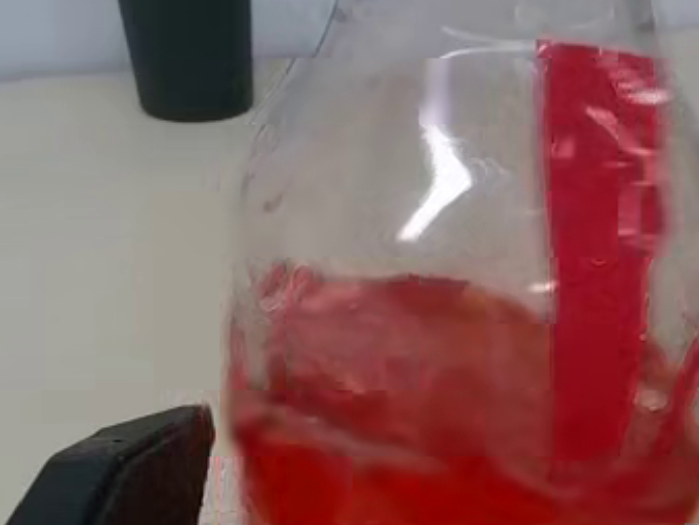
Q: What is the depth value of point (198, 61) in cm? Number only.
A: 41.3
Q: I'd like the distance from the camera to point (162, 98). (in cm) Number only.
A: 42.4
Q: how far away is point (162, 98) from point (133, 115)
(in cm) Number only.
A: 2.3
Q: Determine whether point (196, 81) is located at a distance greater than 30 centimeters from the camera. (Y/N)
A: Y
Q: I need the actual distance from point (189, 106) to point (198, 61), not the on-screen one. (in cm) Number only.
A: 2.3
